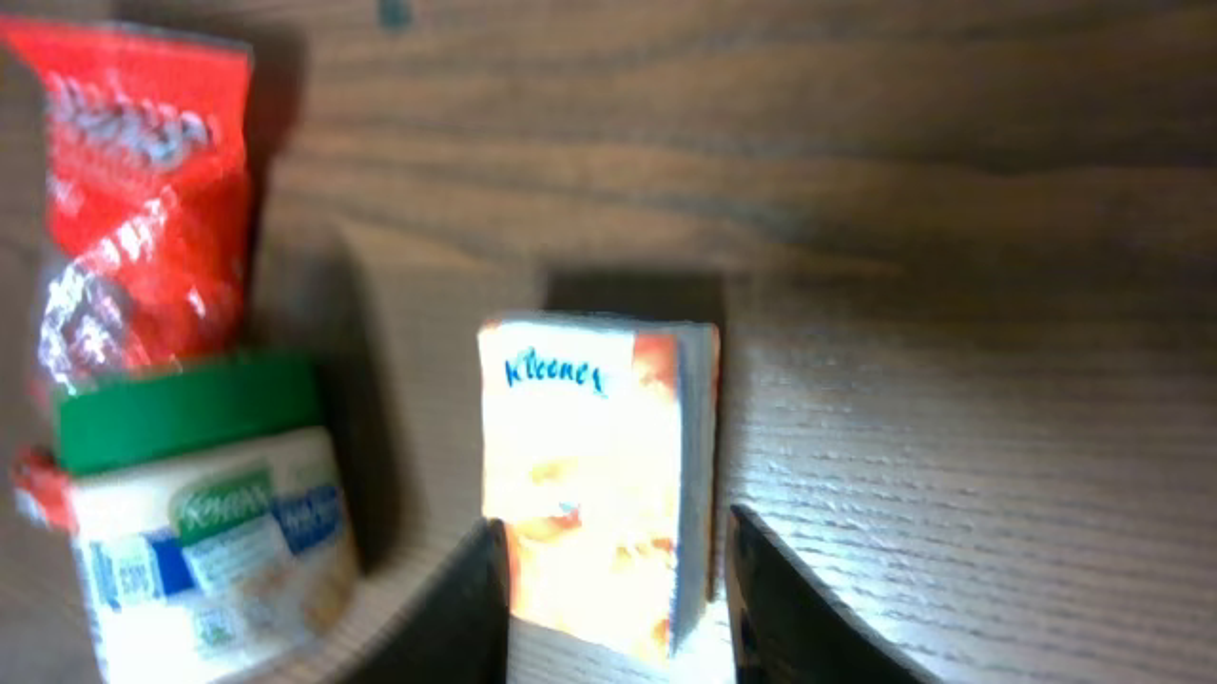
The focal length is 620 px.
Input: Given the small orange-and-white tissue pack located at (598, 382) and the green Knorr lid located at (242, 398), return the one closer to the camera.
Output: The small orange-and-white tissue pack.
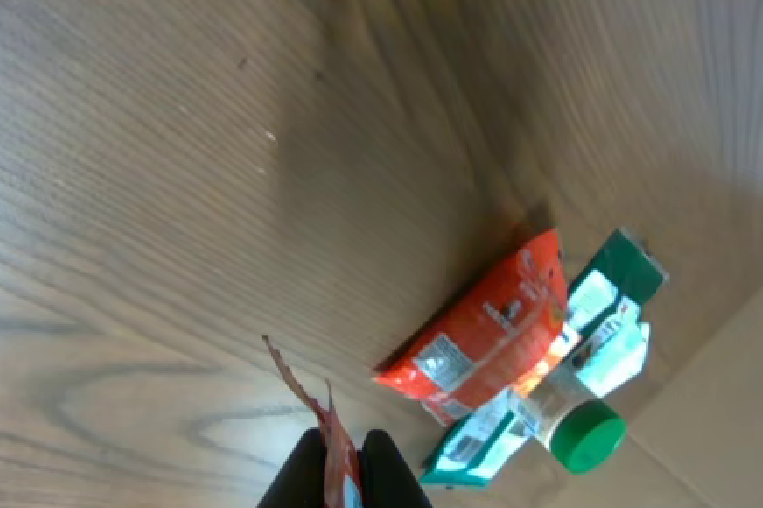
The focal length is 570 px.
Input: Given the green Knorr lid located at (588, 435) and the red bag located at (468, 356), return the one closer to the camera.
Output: The red bag.
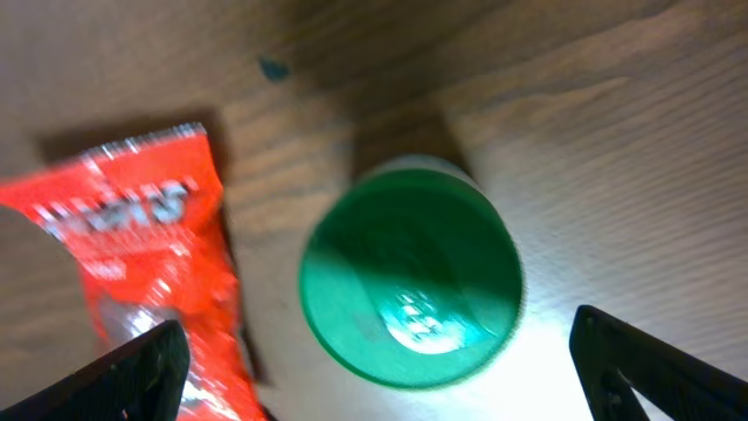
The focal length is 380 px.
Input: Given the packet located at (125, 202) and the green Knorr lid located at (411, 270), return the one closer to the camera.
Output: The green Knorr lid.
